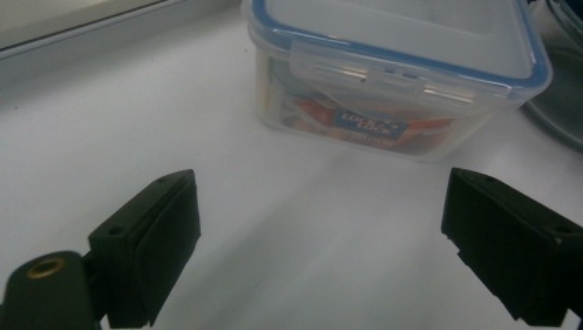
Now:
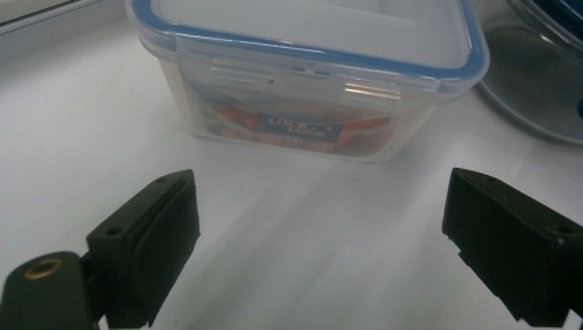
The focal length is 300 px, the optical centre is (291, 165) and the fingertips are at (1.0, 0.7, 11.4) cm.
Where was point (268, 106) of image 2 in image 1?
[349, 102]
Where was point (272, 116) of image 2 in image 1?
[350, 111]
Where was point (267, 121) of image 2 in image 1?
[340, 116]
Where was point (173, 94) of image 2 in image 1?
[260, 86]
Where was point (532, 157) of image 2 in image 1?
[571, 168]
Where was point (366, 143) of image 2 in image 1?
[423, 143]
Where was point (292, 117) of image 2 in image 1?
[367, 113]
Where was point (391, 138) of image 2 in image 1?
[445, 140]
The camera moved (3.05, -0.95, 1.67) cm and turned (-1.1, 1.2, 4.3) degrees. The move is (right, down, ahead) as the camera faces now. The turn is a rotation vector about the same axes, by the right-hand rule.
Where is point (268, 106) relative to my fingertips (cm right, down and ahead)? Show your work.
Same point in image 1: (349, 102)
Lens distortion: small
Without the rotation = (349, 102) rotated by (1.1, -1.2, -4.3) degrees = (338, 92)
Shift in x = 338 − 268 = 70 px
Pixels from centre = 338 − 291 = 47 px
Depth = (focal length × move right − pixels from centre × move ahead) ÷ shift = (300 × 3.05 − 47 × 1.67) ÷ 70 = (915 − 78.49) ÷ 70 = 836.51 ÷ 70 = 12.0 cm
Right of the camera = (x − centre x) × depth ÷ focal length = (268 − 291) × 12.0 ÷ 300 = -0.9 cm
Down from the camera = (y − centre y) × depth ÷ focal length = (106 − 165) × 12.0 ÷ 300 = -2.4 cm
Offset = (right, down, depth) − fingertips = (-0.9, -2.4, 12.0) − (1.0, 0.7, 11.4) = (-1.9, -3.1, 0.6) cm
Is that point where the fingertips would close? no
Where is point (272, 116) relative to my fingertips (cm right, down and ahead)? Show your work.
Same point in image 1: (350, 111)
Lens distortion: small
Without the rotation = (350, 111) rotated by (1.1, -1.2, -4.3) degrees = (339, 101)
Shift in x = 339 − 272 = 67 px
Pixels from centre = 339 − 291 = 48 px
Depth = (focal length × move right − pixels from centre × move ahead) ÷ shift = (300 × 3.05 − 48 × 1.67) ÷ 67 = (915 − 80.16) ÷ 67 = 834.84 ÷ 67 = 12.5 cm
Right of the camera = (x − centre x) × depth ÷ focal length = (272 − 291) × 12.5 ÷ 300 = -0.8 cm
Down from the camera = (y − centre y) × depth ÷ focal length = (116 − 165) × 12.5 ÷ 300 = -2.0 cm
Offset = (right, down, depth) − fingertips = (-0.8, -2.0, 12.5) − (1.0, 0.7, 11.4) = (-1.8, -2.7, 1.1) cm
Is that point where the fingertips would close? no
